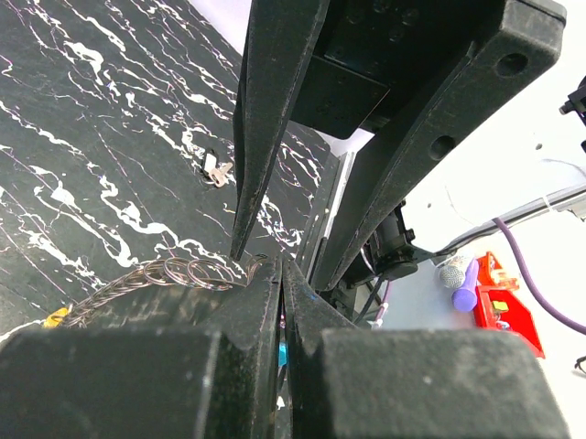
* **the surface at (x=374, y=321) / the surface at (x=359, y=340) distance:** 55.3 cm
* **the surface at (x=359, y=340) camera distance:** 3.8 cm
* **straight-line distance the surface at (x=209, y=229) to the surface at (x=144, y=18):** 32.2 cm
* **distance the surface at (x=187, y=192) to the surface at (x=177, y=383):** 40.1 cm
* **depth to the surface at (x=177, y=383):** 3.3 cm
